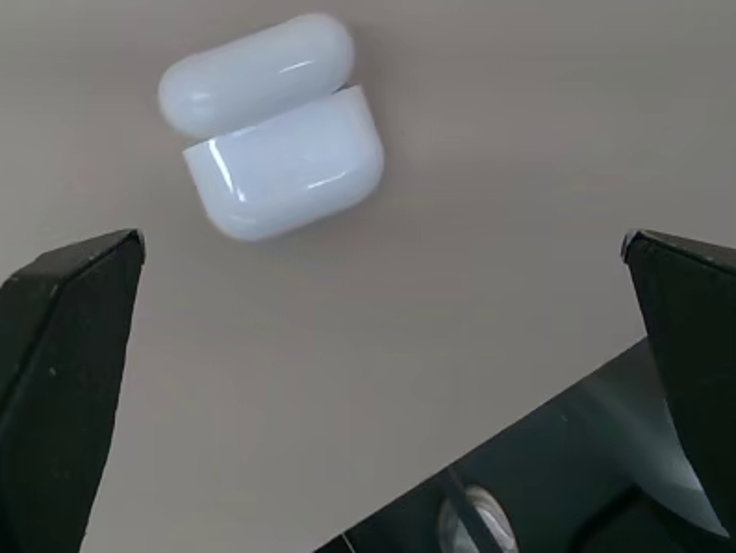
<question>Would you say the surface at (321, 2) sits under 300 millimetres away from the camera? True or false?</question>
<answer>True.</answer>
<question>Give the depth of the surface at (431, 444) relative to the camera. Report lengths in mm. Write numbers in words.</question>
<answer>Two hundred eleven millimetres.</answer>
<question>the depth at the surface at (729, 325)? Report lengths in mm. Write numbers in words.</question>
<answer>Eighty-three millimetres.</answer>
